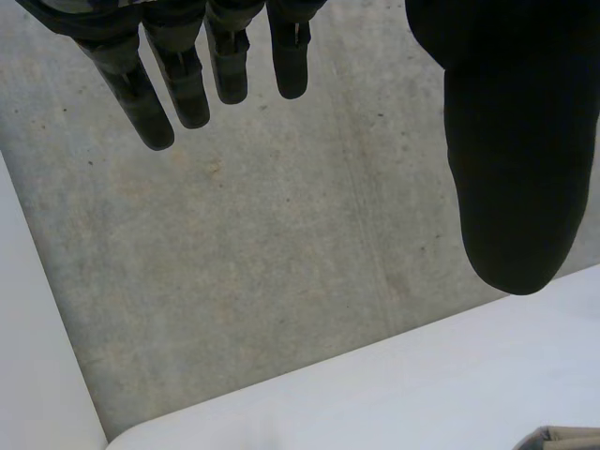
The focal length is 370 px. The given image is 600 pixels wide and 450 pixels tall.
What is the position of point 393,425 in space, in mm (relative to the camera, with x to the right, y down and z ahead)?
(124, 265, 491)

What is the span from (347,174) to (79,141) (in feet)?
1.539

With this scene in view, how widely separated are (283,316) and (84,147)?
456 mm

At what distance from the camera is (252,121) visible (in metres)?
0.658

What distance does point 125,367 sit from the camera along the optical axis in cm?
65.7

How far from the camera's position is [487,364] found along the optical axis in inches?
22.01

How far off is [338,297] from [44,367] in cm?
49.4

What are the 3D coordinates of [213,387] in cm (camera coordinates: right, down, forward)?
(-16.4, 29.9, 68.6)

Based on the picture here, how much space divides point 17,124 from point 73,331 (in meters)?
0.359

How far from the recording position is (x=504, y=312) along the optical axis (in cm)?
70.6

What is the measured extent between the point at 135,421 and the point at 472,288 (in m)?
0.703

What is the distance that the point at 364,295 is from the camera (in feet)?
2.365

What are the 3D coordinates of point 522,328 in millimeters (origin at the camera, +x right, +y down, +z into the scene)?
(384, 174, 632)

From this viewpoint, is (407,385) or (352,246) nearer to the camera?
(407,385)

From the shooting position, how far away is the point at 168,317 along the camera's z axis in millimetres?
662

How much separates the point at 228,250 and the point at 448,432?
438mm

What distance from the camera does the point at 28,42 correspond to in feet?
1.927

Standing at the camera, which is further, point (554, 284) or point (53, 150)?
point (554, 284)

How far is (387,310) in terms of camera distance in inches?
28.82

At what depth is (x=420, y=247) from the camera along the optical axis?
0.732 m
